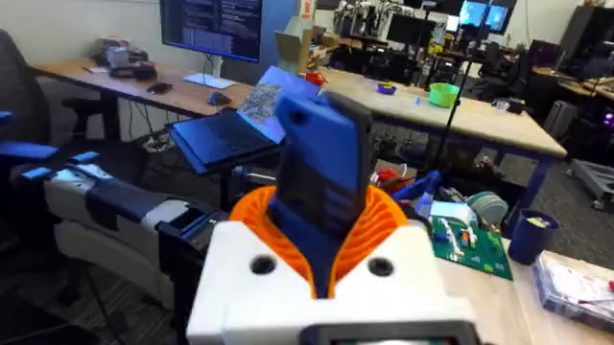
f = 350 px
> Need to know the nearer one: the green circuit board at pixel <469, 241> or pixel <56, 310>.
the green circuit board at pixel <469, 241>
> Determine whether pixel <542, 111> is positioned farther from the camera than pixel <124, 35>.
yes
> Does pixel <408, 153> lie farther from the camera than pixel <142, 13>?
yes
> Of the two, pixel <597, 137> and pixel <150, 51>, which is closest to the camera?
pixel <150, 51>
